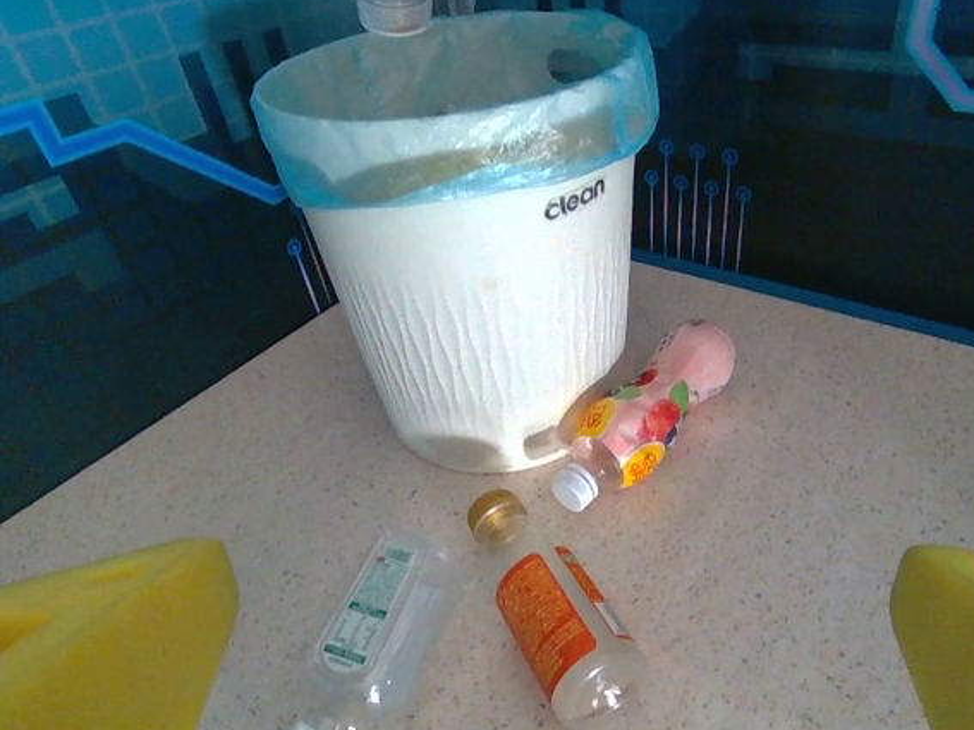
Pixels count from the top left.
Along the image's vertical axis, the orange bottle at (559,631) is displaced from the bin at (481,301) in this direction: down.
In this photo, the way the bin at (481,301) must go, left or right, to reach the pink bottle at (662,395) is right.
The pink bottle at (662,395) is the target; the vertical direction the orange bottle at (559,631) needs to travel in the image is up.
